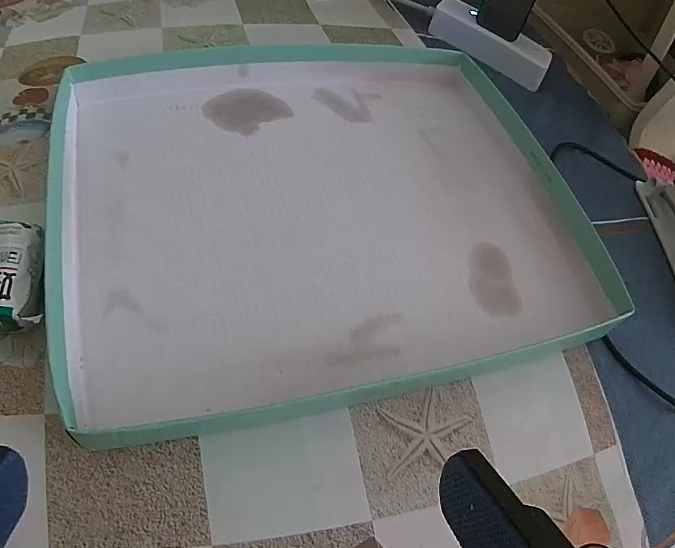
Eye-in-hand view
Input: Pixel (449, 371) and pixel (574, 92): which one is nearer to the camera? Format: JSON
Output: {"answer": "pixel (449, 371)"}
Input: Find the depth of pixel (44, 482). Report lengths in inches. Format: JSON
Output: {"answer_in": 6.5}
Input: Depth check: which is nearer the camera, pixel (70, 231) or pixel (264, 522)? Format: JSON
Output: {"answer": "pixel (264, 522)"}
Input: What distance is pixel (153, 524) from the camera at, in inches? Format: JSON
Output: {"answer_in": 6.6}
Input: Pixel (71, 537) — depth, in inches? Format: JSON
Output: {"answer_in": 6.1}
